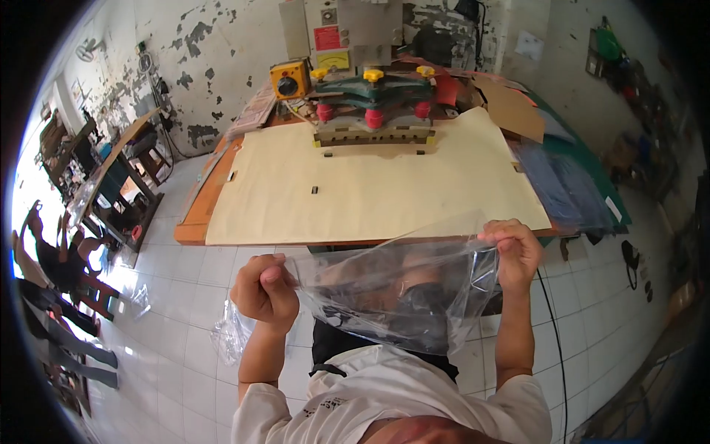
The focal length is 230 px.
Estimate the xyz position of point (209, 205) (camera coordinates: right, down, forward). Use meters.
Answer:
(-0.464, -0.069, 0.568)

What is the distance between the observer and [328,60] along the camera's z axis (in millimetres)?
593

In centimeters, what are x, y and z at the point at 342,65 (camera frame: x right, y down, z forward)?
(-7.4, -53.5, 61.4)

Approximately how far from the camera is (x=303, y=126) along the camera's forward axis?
736 millimetres

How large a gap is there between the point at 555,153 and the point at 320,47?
936 millimetres

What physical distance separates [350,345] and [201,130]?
3108mm

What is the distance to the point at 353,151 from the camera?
642 millimetres

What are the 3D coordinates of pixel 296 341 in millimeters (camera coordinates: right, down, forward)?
(-397, 659, 1184)

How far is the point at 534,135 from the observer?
2.006ft

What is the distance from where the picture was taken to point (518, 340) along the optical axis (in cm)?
30.6

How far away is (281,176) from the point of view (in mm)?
594

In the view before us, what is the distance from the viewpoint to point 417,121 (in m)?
0.493

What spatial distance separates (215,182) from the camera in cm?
62.1

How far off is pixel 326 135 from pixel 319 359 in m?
0.620

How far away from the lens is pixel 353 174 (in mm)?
582

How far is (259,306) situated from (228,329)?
4.287ft
